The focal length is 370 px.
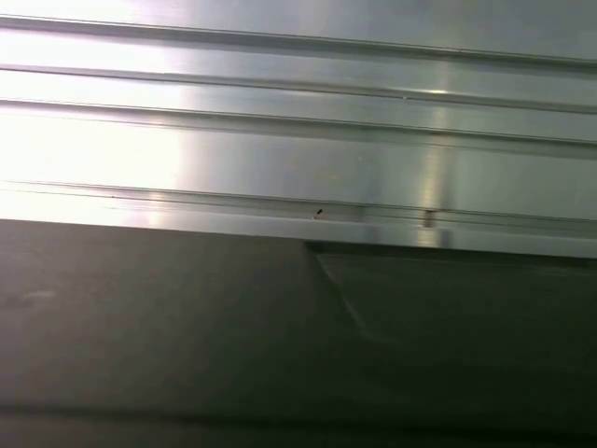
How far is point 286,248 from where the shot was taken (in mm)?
171

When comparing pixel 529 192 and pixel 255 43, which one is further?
pixel 529 192

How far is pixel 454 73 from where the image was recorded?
0.590ft

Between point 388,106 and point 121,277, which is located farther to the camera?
point 388,106

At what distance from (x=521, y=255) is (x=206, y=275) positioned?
162 mm

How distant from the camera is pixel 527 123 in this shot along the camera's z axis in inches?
7.24

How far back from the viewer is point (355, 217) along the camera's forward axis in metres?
0.200

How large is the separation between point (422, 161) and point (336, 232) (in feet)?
0.193

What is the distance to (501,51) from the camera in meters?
0.178

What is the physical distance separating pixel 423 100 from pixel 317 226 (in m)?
0.083

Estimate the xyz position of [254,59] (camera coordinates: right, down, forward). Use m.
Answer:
(-0.021, -0.082, 0.177)

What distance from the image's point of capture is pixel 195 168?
7.41 inches

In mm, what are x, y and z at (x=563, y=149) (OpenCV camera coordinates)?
(140, -42, 192)

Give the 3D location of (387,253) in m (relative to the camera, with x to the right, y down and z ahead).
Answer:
(0.045, 0.012, 0.186)

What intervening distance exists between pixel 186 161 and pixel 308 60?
0.078 metres

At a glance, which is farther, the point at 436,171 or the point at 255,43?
the point at 436,171

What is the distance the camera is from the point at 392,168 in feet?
0.642

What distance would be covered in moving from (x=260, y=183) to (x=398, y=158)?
74 mm

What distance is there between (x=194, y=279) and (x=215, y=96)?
0.089 m

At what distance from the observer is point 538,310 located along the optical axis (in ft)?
0.535

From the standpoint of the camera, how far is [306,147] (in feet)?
0.621
